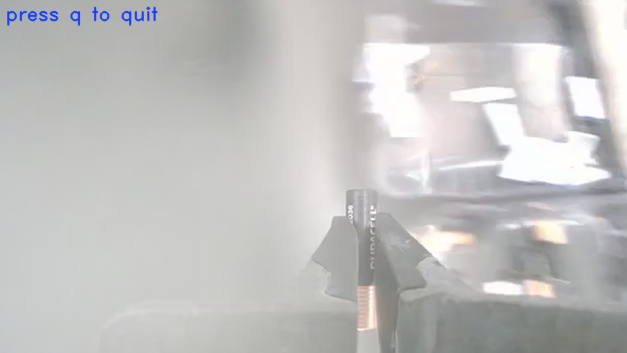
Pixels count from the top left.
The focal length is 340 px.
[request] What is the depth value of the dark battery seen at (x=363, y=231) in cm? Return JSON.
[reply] {"answer_cm": 9.5}
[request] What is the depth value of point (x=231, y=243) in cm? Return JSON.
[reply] {"answer_cm": 26.7}
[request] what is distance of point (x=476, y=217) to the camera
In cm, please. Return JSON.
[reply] {"answer_cm": 29.6}
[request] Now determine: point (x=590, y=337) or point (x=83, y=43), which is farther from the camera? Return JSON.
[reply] {"answer": "point (x=83, y=43)"}
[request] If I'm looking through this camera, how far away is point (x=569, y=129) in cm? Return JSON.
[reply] {"answer_cm": 32.8}
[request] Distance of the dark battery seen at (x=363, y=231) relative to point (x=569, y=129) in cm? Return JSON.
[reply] {"answer_cm": 34.1}
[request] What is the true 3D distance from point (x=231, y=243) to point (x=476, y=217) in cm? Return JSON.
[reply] {"answer_cm": 21.4}
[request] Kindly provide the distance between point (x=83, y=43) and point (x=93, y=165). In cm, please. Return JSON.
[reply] {"answer_cm": 10.9}
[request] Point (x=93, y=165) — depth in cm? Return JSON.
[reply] {"answer_cm": 26.6}
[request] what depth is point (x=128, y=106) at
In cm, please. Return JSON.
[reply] {"answer_cm": 28.0}
